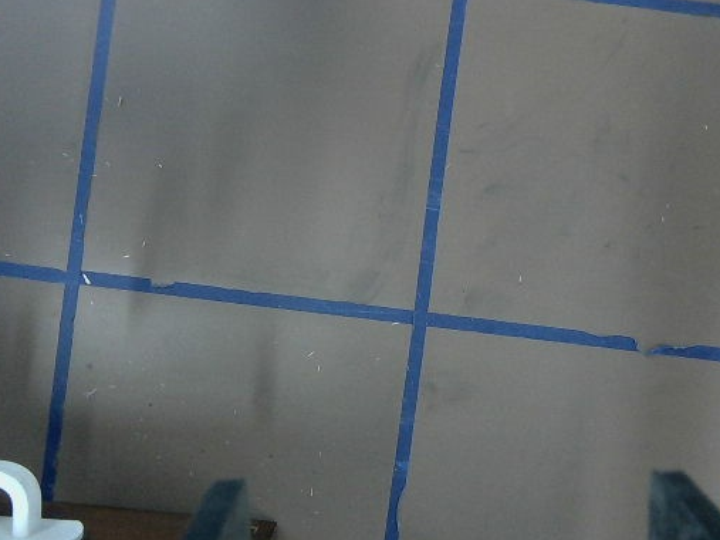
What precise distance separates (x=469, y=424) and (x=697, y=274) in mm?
190

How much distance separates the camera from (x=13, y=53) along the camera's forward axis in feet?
1.515

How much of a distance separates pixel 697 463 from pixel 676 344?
0.281ft

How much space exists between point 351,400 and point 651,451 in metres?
0.213

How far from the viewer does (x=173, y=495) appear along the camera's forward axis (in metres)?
0.472

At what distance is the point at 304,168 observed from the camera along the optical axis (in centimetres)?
45.7

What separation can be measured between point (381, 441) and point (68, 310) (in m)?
0.235

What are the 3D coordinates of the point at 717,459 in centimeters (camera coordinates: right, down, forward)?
(25.1, 13.3, 45.4)

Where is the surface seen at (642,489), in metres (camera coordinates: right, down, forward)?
(0.198, 0.154, 0.457)

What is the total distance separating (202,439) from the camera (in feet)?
1.539

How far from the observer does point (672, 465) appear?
1.494 feet

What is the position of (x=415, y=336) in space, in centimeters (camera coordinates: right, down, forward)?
(3.9, 4.6, 45.9)

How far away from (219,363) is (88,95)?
0.674ft

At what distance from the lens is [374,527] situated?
0.467m

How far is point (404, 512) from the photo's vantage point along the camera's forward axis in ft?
1.527

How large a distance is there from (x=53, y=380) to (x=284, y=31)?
0.951ft

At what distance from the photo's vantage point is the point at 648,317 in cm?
45.1

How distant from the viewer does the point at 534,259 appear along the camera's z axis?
0.453 meters
